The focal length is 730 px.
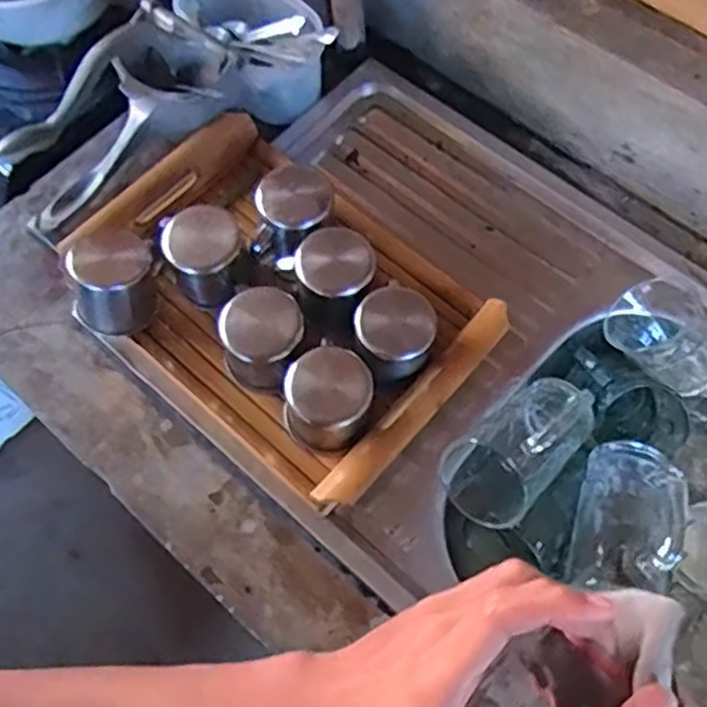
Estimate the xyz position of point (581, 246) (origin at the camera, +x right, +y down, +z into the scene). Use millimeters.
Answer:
(211, -99, 679)

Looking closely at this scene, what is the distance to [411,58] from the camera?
782 mm

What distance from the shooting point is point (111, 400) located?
24.61 inches

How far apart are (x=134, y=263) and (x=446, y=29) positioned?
39.2cm

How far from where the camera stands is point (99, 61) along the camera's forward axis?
2.007 ft

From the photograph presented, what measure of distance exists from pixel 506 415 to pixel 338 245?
19.8 centimetres

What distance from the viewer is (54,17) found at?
76.5cm

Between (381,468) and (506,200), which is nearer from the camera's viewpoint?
(381,468)

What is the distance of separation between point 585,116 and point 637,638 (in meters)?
0.500

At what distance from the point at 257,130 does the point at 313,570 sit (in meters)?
0.423

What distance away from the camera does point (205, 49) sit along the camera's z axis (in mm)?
663

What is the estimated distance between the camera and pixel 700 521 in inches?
22.90

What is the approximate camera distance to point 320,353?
1.835 ft

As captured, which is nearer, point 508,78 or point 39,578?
point 508,78

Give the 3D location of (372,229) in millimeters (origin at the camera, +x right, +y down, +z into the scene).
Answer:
(17, -111, 660)

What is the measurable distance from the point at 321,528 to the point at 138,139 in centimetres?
40.0

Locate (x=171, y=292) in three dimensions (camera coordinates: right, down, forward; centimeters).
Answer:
(-16.5, -5.5, 66.8)

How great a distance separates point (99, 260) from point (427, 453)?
310 millimetres

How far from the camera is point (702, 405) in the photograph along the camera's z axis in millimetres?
671

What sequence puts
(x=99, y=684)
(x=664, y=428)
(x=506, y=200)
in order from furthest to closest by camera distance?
(x=506, y=200) > (x=664, y=428) > (x=99, y=684)

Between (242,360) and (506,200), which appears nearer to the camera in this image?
(242,360)

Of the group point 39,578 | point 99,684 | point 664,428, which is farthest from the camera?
point 39,578

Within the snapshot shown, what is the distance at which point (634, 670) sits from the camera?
12.57 inches
